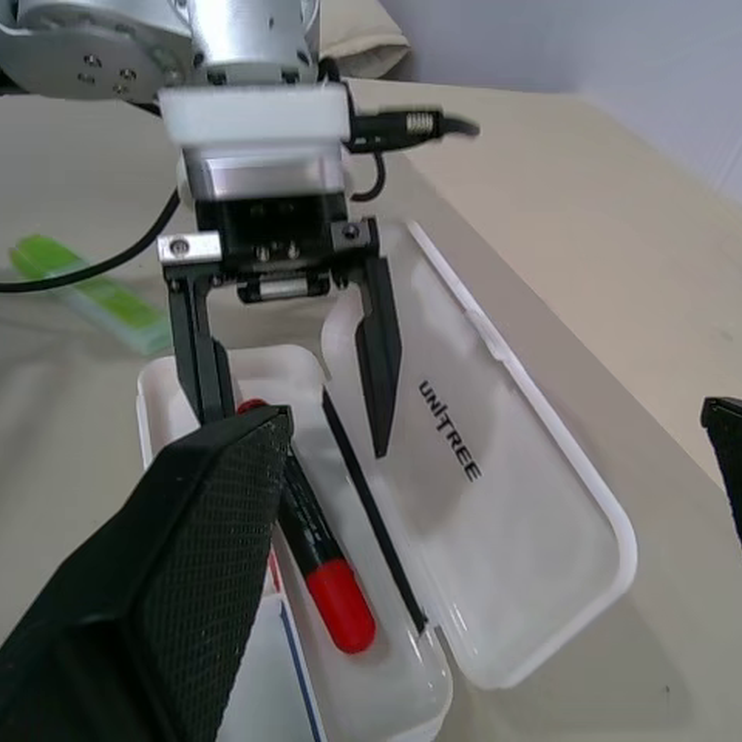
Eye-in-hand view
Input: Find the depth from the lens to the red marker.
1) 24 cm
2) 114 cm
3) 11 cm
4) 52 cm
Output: 1
